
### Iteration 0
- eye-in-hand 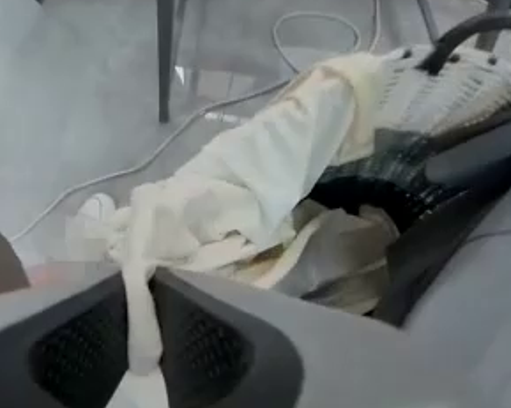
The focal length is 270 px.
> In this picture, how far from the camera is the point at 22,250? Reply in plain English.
Around 24 inches.
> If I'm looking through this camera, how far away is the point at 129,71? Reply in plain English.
The camera is 25 inches from the point at 129,71.

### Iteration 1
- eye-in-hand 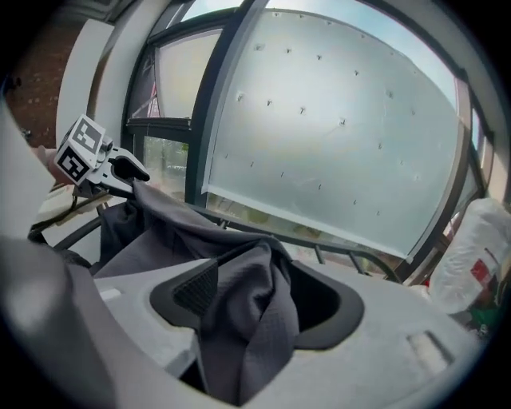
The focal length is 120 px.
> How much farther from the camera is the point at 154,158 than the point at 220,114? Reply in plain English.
Depth difference is 15 inches.
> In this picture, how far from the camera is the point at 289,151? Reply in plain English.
Maybe 20 inches.
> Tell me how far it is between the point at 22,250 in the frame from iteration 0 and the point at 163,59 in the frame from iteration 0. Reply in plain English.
29 inches
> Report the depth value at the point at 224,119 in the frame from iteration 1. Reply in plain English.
Depth: 21 inches.
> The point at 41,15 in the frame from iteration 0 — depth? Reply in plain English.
27 inches or so.
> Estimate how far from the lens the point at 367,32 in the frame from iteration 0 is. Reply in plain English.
Its depth is about 24 inches.
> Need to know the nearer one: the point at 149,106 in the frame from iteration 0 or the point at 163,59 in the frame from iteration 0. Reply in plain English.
The point at 163,59 in the frame from iteration 0 sits closer.
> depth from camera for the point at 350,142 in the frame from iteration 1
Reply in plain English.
Approximately 17 inches.
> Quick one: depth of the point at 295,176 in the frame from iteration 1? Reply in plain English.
Roughly 22 inches.
